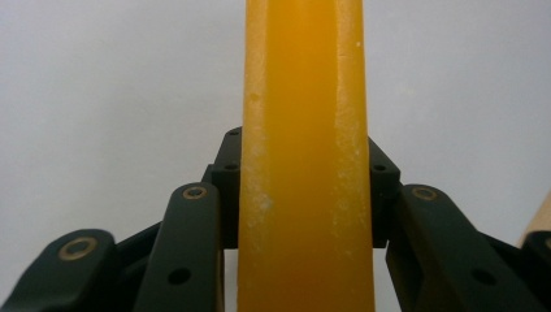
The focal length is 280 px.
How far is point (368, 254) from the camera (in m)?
0.069
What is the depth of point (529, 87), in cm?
19.1
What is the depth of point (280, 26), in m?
0.079
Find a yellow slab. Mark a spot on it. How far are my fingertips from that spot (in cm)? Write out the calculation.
Where the fingertips would meet: pixel (288, 143), depth ≈ 10.8 cm
Yellow slab: pixel (304, 221), depth ≈ 7.0 cm
Forward = object depth - fingertip depth = 7.0 - 10.8 = -3.8 cm
Right of the fingertips ≈ 0.3 cm
Down from the fingertips ≈ 2.1 cm
Distance = sqrt(forward^2 + right^2 + down^2) = sqrt((-3.8)^2 + 0.3^2 + 2.1^2) = 4.4 cm
